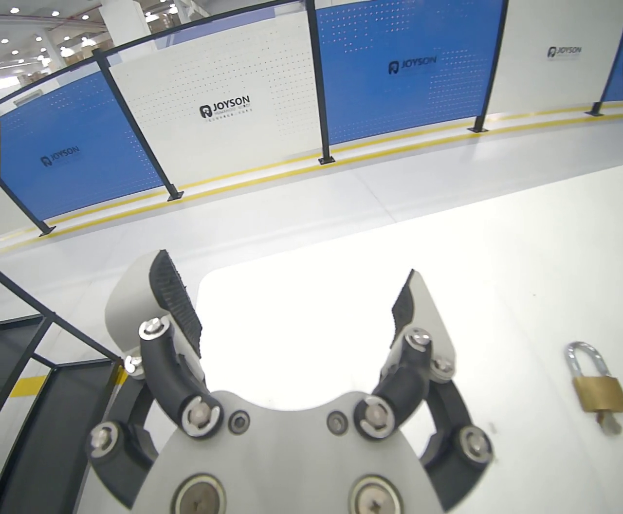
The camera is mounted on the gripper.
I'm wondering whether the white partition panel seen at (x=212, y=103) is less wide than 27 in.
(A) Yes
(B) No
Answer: (B) No
